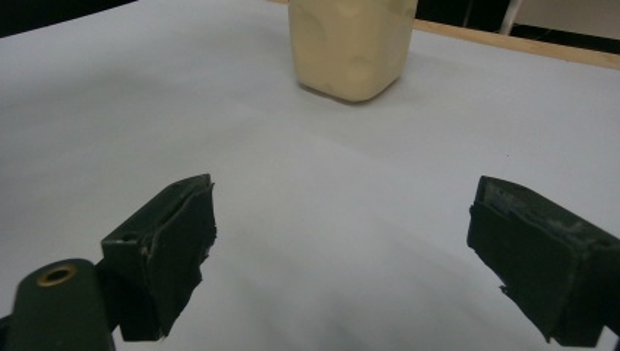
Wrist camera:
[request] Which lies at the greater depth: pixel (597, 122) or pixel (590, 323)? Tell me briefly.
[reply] I think pixel (597, 122).
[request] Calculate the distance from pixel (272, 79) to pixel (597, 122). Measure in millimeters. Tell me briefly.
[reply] That's roughly 266 mm.
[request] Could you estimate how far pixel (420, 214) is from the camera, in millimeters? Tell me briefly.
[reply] It's roughly 182 mm from the lens.
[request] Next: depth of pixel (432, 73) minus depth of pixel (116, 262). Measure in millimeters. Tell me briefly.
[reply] Around 242 mm deeper.
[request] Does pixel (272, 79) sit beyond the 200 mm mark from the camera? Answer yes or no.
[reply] Yes.
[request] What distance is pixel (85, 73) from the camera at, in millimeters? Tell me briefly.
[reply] 334 mm or so.
